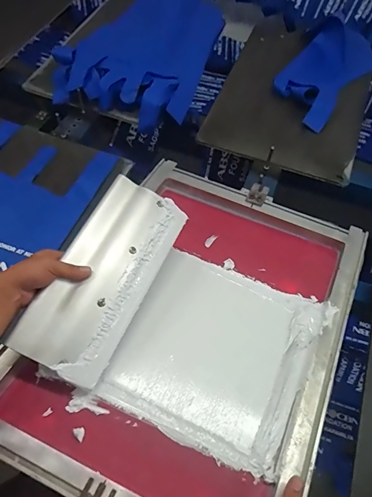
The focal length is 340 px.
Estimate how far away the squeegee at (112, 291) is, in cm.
55.4
